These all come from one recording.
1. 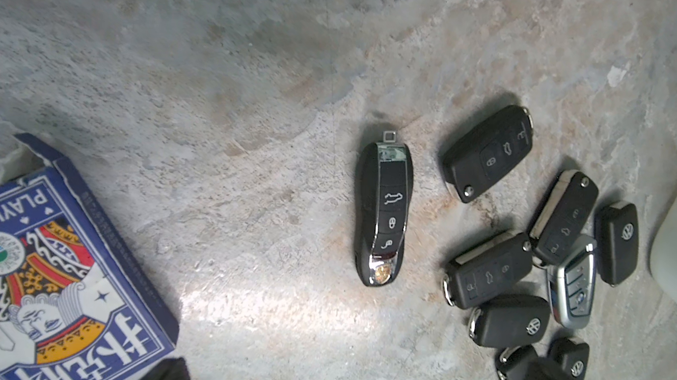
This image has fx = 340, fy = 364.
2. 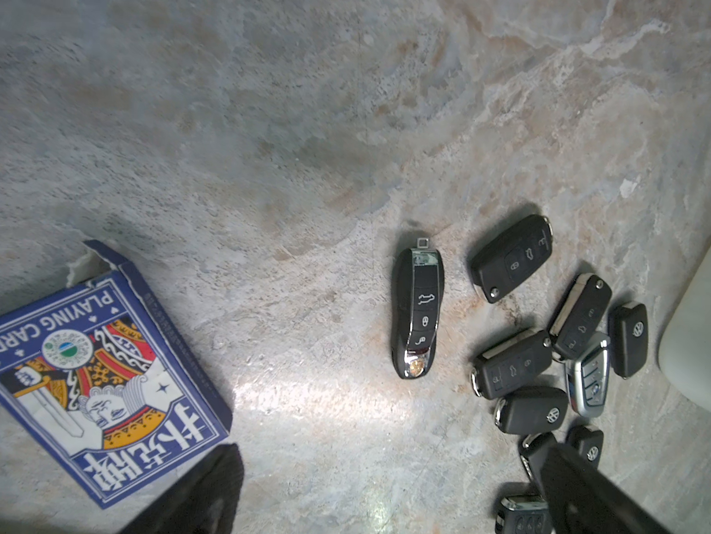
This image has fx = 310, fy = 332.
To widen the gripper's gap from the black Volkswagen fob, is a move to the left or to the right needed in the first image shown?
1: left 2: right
1
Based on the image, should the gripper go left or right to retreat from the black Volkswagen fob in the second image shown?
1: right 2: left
2
